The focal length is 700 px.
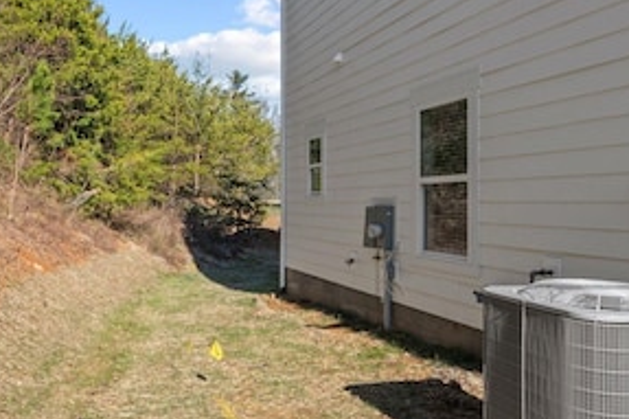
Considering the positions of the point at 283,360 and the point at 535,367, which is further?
the point at 283,360

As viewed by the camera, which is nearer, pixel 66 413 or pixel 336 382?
pixel 66 413

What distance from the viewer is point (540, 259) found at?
5.25 meters

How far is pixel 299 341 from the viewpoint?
23.8 feet

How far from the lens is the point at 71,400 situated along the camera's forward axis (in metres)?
4.75

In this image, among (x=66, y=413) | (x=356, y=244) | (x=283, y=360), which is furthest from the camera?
(x=356, y=244)

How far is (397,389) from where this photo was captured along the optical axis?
5.25 m

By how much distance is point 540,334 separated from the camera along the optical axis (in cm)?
313

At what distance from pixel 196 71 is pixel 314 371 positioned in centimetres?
2054

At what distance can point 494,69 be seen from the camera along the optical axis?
5.70 metres

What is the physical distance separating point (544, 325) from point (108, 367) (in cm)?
395

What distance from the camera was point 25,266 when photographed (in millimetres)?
8159

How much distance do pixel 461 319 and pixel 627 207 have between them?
2.14m

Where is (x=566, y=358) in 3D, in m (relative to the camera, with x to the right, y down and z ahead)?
(0.95, 0.58, 2.96)

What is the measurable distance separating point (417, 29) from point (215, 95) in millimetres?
18753

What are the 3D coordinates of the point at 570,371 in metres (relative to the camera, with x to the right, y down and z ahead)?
(0.96, 0.63, 2.94)

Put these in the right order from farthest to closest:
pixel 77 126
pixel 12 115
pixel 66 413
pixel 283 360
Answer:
pixel 77 126, pixel 12 115, pixel 283 360, pixel 66 413

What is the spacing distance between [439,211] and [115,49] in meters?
12.7

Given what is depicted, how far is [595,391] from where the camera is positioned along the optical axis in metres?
2.86

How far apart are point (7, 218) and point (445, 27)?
22.9 feet

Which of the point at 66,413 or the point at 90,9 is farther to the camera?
the point at 90,9

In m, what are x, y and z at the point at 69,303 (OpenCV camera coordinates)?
(-2.95, 1.14, 7.98)

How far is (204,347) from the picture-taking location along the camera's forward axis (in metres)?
6.83
